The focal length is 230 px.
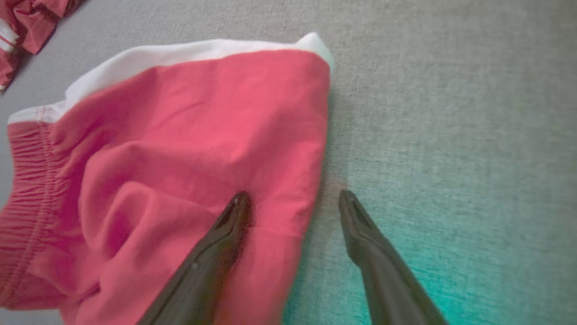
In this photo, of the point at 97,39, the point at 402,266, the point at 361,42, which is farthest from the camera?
the point at 97,39

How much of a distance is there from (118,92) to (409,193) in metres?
0.138

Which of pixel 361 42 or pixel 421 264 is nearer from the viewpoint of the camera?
pixel 421 264

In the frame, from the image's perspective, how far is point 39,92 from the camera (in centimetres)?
24.8

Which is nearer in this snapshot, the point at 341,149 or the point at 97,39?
the point at 341,149

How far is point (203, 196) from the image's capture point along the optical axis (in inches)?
3.88

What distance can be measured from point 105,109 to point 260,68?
0.251 feet

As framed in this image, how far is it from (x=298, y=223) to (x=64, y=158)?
11.5cm

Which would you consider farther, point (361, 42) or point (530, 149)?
point (361, 42)

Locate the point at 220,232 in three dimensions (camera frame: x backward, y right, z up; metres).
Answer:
(-0.081, -0.025, -0.026)

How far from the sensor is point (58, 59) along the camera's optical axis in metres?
0.256

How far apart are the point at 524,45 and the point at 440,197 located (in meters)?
0.079

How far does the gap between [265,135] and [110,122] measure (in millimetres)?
78

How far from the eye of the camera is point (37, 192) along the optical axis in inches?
3.85

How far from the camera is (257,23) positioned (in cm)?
15.4

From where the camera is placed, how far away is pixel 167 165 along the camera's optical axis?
95mm

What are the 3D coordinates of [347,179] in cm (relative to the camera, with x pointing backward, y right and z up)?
(-10.3, 2.7, -0.8)

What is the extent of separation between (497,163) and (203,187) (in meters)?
0.120

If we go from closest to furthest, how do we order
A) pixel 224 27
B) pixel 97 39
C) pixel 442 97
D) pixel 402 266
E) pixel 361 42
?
1. pixel 402 266
2. pixel 442 97
3. pixel 361 42
4. pixel 224 27
5. pixel 97 39

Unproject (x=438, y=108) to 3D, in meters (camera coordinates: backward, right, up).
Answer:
(-0.099, 0.066, 0.023)

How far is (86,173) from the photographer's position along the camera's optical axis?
9.7cm

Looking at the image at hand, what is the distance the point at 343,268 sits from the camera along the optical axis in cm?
9.3

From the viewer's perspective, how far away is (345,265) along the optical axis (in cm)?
9.3
